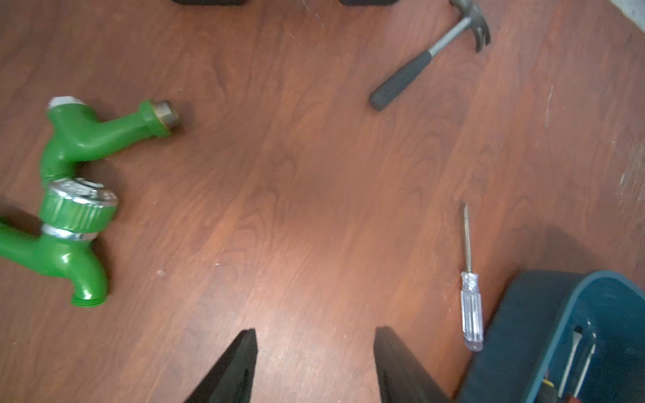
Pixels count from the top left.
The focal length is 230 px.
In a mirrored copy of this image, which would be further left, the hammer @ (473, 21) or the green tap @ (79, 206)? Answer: The hammer.
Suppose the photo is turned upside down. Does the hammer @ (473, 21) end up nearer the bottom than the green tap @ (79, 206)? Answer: Yes.
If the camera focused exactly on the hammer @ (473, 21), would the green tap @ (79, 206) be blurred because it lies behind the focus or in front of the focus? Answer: In front of the focus.
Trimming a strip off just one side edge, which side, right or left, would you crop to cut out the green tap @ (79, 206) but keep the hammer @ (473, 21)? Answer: Left.
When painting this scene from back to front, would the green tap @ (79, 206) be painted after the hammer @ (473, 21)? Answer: Yes.
